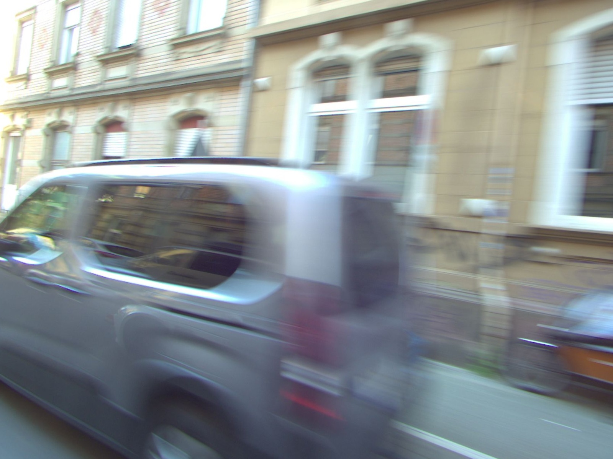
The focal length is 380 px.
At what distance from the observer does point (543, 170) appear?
14.3 ft

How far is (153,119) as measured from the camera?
28.0 ft

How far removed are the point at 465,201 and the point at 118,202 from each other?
3898 millimetres

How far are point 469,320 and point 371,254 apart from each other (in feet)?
10.1

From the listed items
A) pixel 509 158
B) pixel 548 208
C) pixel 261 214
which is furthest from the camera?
pixel 509 158

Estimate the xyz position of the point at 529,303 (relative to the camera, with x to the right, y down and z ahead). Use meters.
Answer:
(2.59, 0.83, 4.24)

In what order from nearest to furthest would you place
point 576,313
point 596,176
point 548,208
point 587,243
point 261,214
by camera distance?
point 261,214
point 576,313
point 587,243
point 548,208
point 596,176

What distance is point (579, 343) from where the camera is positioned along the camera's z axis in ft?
11.1

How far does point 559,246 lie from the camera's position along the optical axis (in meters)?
4.16

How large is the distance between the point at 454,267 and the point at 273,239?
3.61 meters

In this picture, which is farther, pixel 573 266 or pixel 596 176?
pixel 596 176

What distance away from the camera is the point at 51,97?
440 inches

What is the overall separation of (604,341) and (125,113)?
978cm

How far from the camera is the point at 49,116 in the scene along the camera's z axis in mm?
11199

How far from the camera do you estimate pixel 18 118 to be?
12.3 metres

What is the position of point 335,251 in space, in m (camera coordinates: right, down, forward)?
(0.13, 0.09, 1.68)

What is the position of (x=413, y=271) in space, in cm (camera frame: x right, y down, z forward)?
(72, 27, 249)

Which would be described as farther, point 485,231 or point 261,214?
point 485,231

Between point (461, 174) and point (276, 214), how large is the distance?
12.3 feet

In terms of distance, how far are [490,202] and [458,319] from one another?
4.65 feet

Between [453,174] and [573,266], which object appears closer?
[573,266]

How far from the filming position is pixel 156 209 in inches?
79.7

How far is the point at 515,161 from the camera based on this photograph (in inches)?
177
